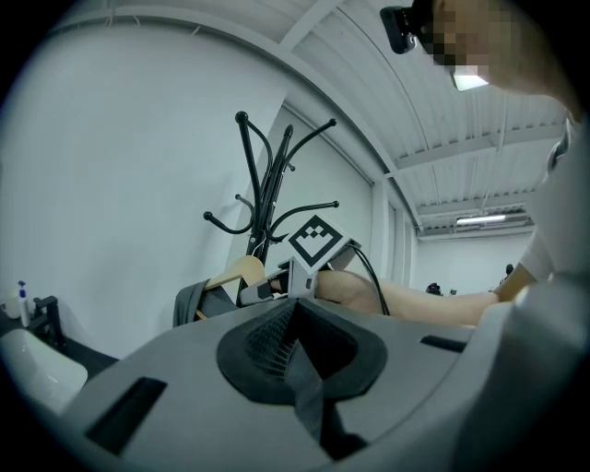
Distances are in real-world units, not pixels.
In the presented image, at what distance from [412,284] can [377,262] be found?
2499 mm

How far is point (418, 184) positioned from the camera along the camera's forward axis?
6.192 ft

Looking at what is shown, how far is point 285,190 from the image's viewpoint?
0.903m

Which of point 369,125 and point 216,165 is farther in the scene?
point 369,125

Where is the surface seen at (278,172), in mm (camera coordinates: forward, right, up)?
(354, -46, 167)

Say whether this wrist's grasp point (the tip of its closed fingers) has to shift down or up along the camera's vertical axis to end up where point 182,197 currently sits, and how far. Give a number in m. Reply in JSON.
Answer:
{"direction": "up", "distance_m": 0.192}

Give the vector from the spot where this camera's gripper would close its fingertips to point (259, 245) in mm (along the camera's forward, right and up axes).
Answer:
(191, -89, 29)

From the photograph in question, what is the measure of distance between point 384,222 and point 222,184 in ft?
5.856

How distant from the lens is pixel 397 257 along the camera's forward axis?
7.029ft

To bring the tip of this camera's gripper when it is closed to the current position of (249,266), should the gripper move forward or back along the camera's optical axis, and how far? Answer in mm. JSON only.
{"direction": "forward", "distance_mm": 134}

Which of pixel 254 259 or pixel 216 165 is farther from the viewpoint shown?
pixel 216 165

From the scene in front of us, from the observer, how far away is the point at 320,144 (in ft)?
3.847

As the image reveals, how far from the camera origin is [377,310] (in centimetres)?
15.4

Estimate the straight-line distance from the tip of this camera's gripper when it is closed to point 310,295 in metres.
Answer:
0.047

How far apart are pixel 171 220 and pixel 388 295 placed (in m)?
0.635

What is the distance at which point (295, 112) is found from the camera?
98.2 centimetres

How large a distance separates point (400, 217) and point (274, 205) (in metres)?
2.817

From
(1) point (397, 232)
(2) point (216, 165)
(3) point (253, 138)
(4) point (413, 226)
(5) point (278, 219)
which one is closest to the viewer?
(5) point (278, 219)

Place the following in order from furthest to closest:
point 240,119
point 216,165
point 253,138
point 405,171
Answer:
point 405,171
point 253,138
point 216,165
point 240,119

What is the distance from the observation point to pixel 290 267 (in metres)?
0.169

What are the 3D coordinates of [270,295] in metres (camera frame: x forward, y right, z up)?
(0.186, -0.036, -0.086)

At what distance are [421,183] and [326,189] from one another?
2.096 meters

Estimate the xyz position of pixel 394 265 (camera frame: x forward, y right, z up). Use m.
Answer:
(2.147, 1.743, -0.555)

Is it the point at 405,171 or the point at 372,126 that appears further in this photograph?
the point at 405,171

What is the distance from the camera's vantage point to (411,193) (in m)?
2.142

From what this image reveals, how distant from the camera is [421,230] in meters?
3.162

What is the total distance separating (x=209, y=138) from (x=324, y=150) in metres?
1.032
